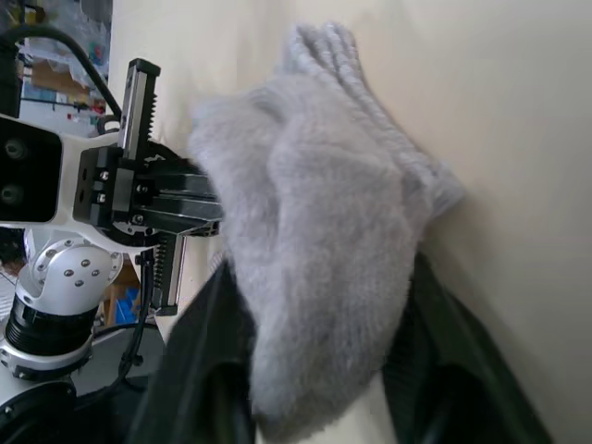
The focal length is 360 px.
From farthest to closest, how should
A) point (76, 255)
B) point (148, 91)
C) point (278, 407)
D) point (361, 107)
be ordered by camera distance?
point (76, 255)
point (148, 91)
point (361, 107)
point (278, 407)

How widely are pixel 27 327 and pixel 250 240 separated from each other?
1.051ft

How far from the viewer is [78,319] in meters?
0.305

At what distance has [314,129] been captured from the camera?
0.065 meters

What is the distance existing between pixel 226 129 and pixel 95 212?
12.3cm

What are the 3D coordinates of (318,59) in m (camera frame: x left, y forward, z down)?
(-0.007, 0.106, -0.047)

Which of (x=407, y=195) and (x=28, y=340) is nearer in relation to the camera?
(x=407, y=195)

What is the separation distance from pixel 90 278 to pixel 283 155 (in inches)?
10.70

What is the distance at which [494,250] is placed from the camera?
7.8cm

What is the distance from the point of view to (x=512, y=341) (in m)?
0.075

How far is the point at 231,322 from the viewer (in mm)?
61

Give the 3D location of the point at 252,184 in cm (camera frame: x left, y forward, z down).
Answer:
(0.8, 6.6, -0.6)

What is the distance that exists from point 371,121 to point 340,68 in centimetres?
2.1

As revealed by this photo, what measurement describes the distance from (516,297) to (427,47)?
6.3 centimetres

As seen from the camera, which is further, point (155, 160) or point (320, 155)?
point (155, 160)

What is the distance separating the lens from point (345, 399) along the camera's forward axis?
60 millimetres

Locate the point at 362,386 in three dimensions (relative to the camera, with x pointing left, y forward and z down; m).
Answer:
(-0.011, 0.061, 0.028)

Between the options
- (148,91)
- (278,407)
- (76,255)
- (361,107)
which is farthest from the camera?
(76,255)

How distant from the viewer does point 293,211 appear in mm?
61

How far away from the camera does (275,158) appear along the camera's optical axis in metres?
0.064

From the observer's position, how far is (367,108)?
3.78 inches

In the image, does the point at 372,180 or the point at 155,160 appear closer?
the point at 372,180

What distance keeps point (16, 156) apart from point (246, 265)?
16.3 centimetres
